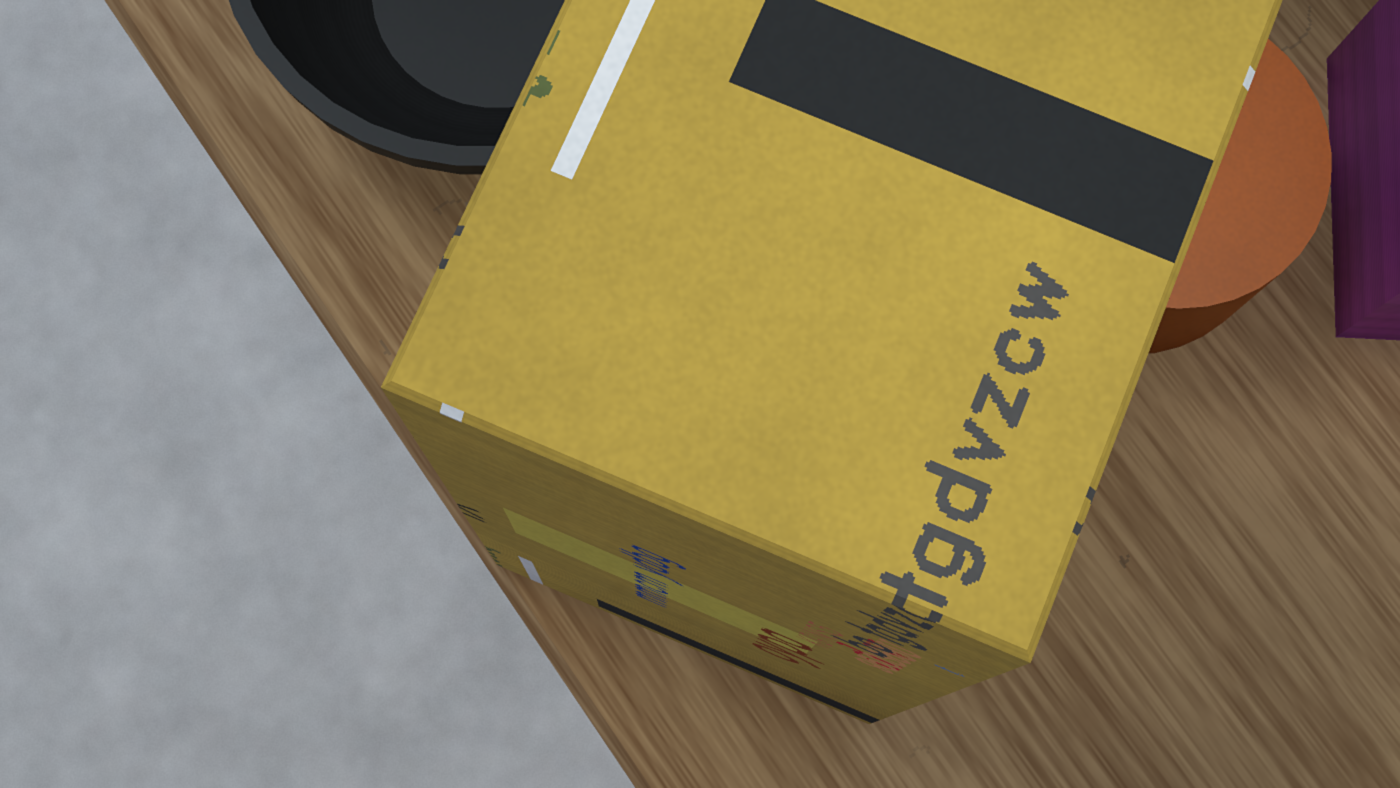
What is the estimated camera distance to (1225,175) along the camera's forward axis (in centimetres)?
27.4

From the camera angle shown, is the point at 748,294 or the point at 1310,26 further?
the point at 1310,26

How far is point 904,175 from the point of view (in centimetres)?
17.0

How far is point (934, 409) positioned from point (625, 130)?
0.125 ft

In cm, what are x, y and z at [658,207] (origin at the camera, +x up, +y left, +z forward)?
(1.7, 0.4, 16.9)

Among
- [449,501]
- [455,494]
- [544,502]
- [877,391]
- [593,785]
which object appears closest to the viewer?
[877,391]

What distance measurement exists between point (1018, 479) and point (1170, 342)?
13.6cm

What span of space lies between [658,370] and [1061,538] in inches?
1.52

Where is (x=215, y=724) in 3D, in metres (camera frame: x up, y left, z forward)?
(-0.186, 0.272, 1.038)

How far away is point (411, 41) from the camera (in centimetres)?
30.2

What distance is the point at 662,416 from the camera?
0.539ft

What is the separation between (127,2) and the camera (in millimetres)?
306

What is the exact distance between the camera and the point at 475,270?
0.167 metres

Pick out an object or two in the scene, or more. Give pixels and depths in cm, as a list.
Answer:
- box (821,315): 16.7 cm

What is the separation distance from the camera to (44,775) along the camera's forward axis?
103.0cm

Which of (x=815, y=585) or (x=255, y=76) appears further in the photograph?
(x=255, y=76)

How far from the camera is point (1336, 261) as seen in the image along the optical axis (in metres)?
0.300
